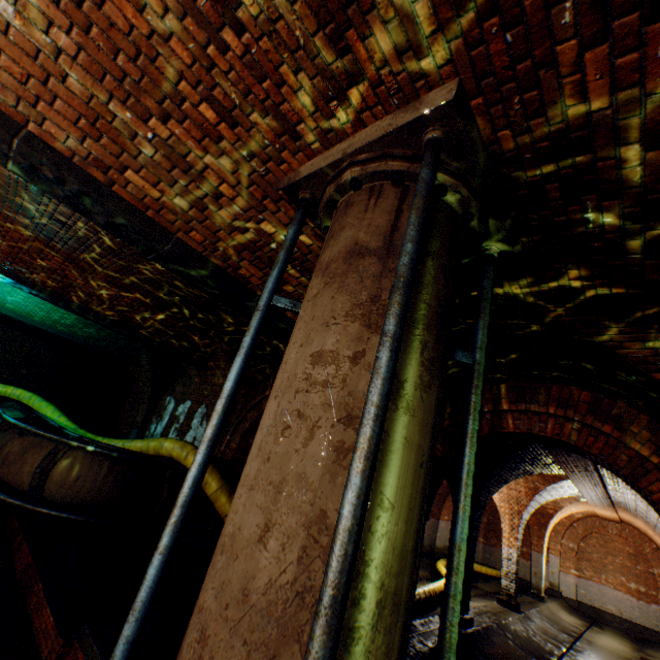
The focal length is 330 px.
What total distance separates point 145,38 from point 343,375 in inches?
90.5

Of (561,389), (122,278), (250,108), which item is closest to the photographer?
(250,108)

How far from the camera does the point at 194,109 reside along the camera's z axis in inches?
89.8

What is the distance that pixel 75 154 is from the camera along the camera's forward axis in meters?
2.67

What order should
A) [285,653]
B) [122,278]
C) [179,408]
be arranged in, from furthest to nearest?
[179,408], [122,278], [285,653]

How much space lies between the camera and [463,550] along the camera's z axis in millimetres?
1808

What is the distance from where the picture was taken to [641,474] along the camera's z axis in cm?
380

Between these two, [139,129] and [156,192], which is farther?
[156,192]

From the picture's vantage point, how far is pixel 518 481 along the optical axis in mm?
12016

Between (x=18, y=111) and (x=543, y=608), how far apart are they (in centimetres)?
2026

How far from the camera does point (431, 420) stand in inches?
69.4

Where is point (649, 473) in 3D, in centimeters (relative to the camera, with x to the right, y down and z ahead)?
(364, 164, 377)

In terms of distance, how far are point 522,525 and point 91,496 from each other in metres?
13.9

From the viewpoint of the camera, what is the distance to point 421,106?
6.08ft

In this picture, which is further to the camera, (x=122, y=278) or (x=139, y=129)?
(x=122, y=278)

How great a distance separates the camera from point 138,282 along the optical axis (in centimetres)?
573

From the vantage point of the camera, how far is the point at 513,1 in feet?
4.65

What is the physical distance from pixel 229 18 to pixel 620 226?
268 cm

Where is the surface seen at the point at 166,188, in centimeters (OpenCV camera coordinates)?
(-142, -123, 287)

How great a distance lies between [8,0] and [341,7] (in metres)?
1.93

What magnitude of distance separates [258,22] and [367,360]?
190cm

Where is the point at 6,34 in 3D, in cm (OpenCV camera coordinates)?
(-198, -181, 203)

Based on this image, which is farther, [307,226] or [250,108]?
[307,226]
